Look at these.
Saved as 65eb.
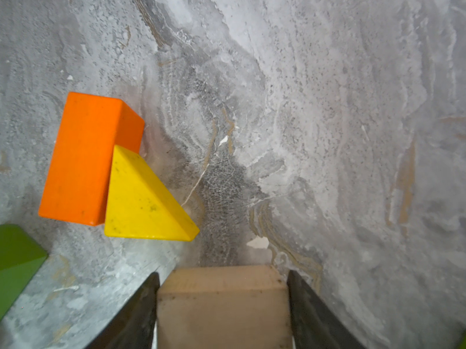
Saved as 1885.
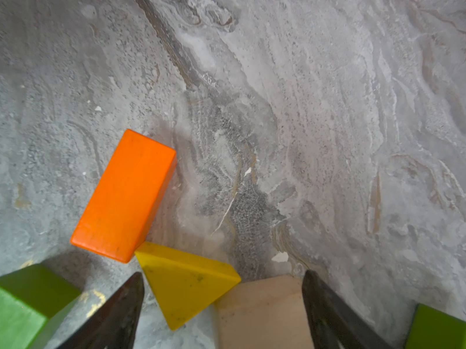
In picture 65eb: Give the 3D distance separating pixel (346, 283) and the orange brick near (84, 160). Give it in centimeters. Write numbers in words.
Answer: fifteen centimetres
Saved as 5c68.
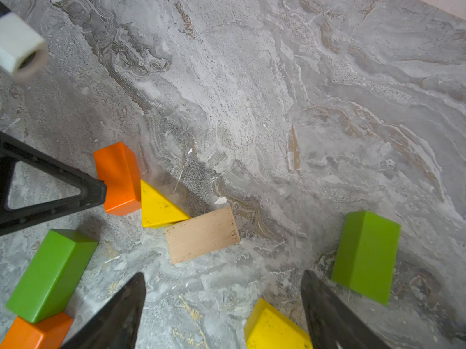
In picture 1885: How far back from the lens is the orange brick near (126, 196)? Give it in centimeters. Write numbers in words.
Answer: ten centimetres
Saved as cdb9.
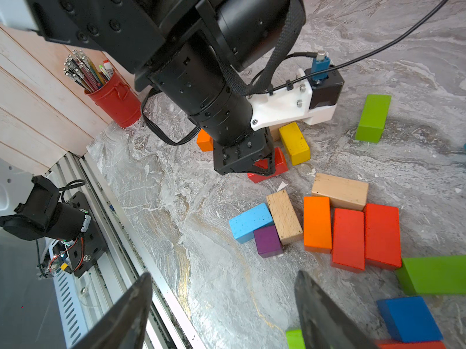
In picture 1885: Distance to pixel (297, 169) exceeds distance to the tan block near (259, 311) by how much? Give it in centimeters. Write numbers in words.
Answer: five centimetres
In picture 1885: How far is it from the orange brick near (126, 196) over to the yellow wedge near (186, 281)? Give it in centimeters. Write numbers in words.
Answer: five centimetres
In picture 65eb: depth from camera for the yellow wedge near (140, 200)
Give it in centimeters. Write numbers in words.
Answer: nine centimetres
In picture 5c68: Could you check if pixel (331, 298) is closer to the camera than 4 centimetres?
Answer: no
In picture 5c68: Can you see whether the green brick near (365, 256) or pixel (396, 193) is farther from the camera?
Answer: pixel (396, 193)
